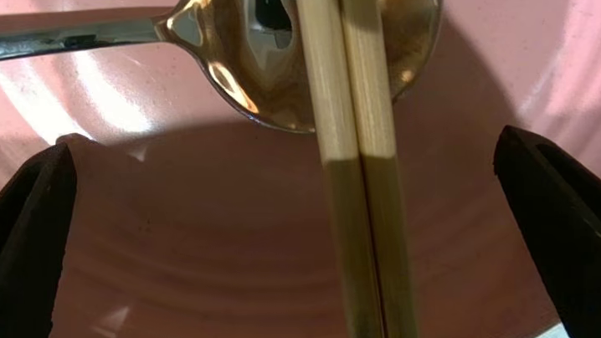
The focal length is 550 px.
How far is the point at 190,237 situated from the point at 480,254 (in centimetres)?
6.7

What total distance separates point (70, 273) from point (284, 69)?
0.207ft

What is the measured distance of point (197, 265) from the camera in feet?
0.40

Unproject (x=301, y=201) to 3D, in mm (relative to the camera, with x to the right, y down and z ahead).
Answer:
(0, 8, 128)

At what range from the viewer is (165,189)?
122mm

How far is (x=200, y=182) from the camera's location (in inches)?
4.87

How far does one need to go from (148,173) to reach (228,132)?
21mm

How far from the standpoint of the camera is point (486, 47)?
130 mm

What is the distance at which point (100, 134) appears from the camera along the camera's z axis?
11.9 centimetres

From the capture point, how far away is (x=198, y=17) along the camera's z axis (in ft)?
0.35

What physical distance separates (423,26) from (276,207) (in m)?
0.05

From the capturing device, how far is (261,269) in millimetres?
124

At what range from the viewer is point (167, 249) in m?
0.12

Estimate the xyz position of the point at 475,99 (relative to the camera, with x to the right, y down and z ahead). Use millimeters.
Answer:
(41, -16, 133)

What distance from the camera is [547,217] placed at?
3.89 inches

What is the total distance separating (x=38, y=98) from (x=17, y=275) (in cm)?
5.3

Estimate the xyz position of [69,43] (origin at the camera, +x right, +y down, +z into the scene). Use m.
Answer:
(-0.048, -0.026, 0.107)

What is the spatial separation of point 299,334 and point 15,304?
64mm
